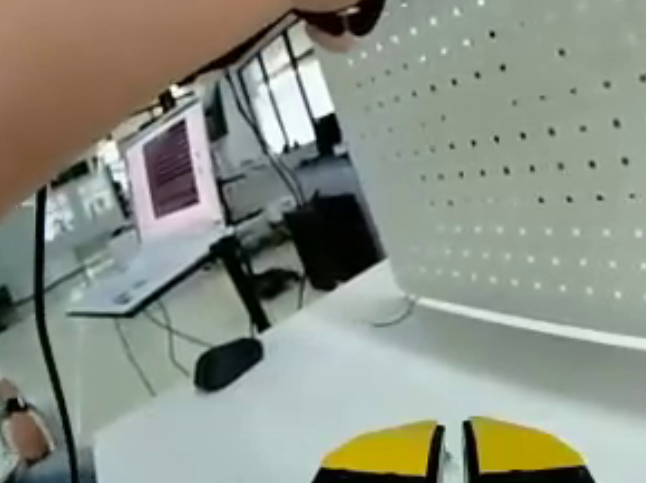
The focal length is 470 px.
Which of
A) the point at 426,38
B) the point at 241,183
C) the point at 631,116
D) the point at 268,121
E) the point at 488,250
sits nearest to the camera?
the point at 631,116

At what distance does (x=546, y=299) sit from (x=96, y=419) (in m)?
2.903

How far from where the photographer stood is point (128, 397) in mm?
2659

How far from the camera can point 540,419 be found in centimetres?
28.7

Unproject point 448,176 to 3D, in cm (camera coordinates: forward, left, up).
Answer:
(40.0, -11.0, 5.7)

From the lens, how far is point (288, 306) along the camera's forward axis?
3063 mm

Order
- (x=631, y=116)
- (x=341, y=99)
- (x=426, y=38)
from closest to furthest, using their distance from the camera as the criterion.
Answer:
(x=631, y=116) < (x=426, y=38) < (x=341, y=99)

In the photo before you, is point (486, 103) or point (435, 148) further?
point (435, 148)

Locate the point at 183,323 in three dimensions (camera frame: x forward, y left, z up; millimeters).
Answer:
(3462, 1083, -624)

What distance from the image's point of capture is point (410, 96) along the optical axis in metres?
0.395

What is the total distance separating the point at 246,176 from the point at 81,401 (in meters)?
2.699

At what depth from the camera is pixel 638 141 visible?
0.763 ft

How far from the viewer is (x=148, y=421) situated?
1.710ft

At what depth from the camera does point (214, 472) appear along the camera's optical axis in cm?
38.4

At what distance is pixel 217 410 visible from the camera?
490mm

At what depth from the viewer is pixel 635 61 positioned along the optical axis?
0.210m

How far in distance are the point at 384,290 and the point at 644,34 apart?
46.8 centimetres

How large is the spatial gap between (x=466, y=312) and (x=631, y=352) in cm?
19.6

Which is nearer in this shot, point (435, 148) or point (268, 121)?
point (435, 148)

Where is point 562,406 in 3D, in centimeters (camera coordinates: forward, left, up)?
(28.8, -16.1, -12.2)

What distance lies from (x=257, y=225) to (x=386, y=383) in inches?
166.66

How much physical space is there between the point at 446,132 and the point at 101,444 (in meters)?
0.534

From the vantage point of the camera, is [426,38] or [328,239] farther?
[328,239]
